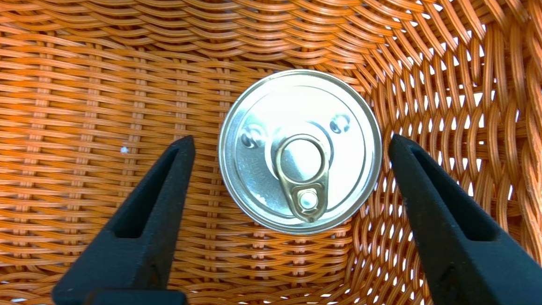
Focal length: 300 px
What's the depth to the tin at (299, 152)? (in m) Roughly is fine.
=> 0.12
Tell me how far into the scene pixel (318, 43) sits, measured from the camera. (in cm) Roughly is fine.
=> 15
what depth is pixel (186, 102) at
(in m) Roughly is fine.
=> 0.16
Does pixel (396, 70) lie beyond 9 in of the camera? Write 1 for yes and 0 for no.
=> 0
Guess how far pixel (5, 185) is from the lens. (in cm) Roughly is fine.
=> 15
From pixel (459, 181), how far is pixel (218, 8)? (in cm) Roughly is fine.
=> 12
